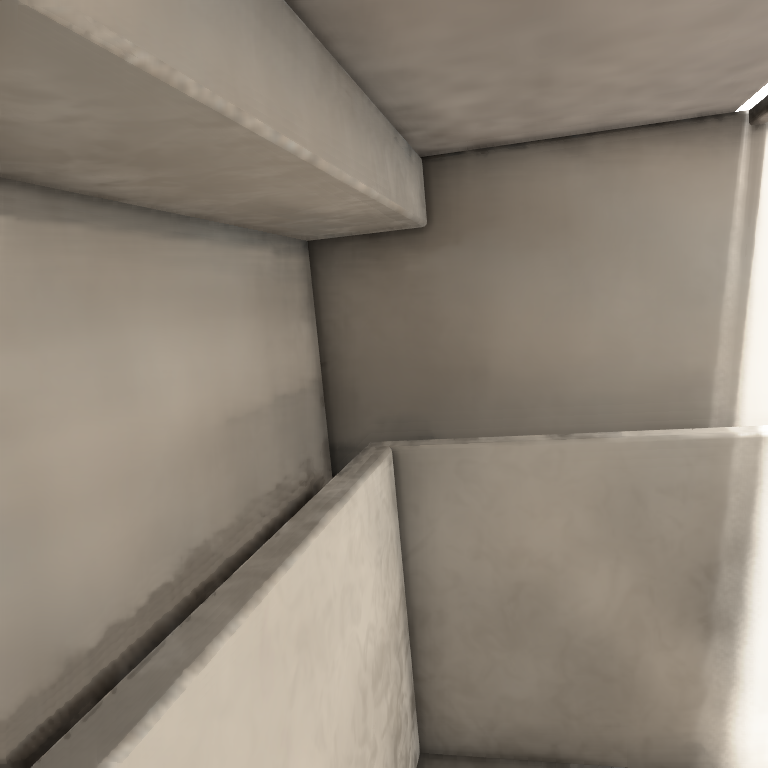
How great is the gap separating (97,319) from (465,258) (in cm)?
40.0

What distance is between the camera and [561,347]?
2.143ft

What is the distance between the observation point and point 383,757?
0.53 meters

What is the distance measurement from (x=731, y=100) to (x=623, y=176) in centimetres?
10.4

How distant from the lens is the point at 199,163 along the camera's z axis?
30.3cm

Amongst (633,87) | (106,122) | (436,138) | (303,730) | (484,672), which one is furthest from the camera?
(484,672)

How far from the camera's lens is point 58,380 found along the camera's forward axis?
322 mm

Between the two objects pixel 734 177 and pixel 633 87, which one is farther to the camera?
pixel 734 177

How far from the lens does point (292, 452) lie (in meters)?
0.62

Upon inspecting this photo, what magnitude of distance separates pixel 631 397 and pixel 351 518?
1.072ft

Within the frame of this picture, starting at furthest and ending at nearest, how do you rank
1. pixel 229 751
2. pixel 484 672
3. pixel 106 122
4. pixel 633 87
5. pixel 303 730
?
1. pixel 484 672
2. pixel 633 87
3. pixel 303 730
4. pixel 229 751
5. pixel 106 122

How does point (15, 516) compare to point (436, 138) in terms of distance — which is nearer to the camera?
point (15, 516)

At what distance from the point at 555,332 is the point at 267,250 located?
11.53 inches

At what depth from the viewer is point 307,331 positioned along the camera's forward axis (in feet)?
2.23

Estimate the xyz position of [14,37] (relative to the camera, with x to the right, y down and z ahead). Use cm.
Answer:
(-9.0, -8.4, 15.8)

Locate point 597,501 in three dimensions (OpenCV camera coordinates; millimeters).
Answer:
(193, 106, 588)

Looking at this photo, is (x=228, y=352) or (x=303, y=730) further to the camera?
(x=228, y=352)

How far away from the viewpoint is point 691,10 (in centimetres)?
35.5

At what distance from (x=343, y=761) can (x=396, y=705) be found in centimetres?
15.9

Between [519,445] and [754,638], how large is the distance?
265mm

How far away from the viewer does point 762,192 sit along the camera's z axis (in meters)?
0.59

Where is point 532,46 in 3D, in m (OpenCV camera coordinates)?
(0.088, -0.201, 0.387)

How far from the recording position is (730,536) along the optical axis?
1.861ft
